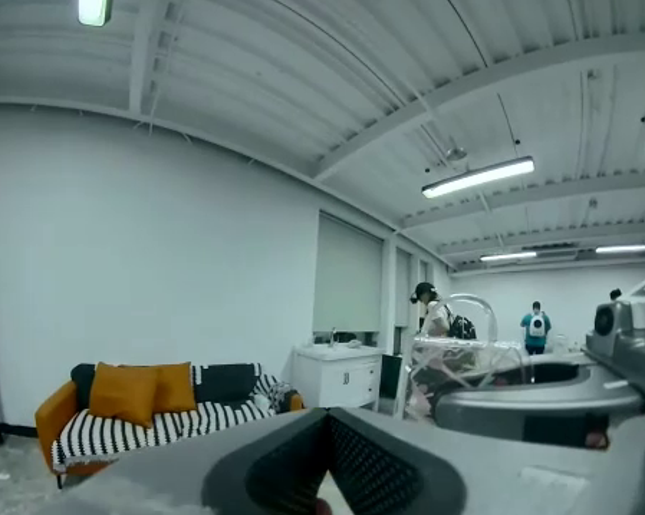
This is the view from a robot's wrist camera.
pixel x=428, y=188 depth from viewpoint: 2.16 m.
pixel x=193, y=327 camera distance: 1.53 m.
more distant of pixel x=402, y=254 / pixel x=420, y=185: Pixel x=402, y=254.
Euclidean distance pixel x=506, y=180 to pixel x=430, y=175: 0.96 m.
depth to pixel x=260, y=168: 2.22 m.
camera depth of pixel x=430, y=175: 2.39 m.
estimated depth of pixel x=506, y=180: 2.15 m.
